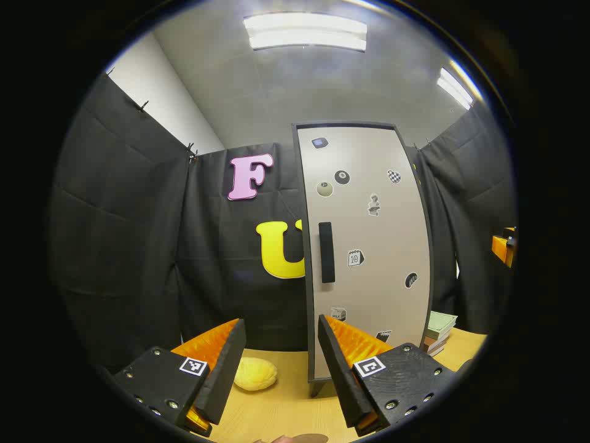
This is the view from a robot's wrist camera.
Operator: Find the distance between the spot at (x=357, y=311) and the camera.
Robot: 443 mm
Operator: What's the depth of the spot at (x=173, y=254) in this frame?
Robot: 1033 mm
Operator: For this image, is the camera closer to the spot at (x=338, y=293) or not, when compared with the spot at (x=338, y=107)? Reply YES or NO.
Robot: YES
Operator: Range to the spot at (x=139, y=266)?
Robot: 760 mm
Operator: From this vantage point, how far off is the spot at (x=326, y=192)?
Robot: 524 mm
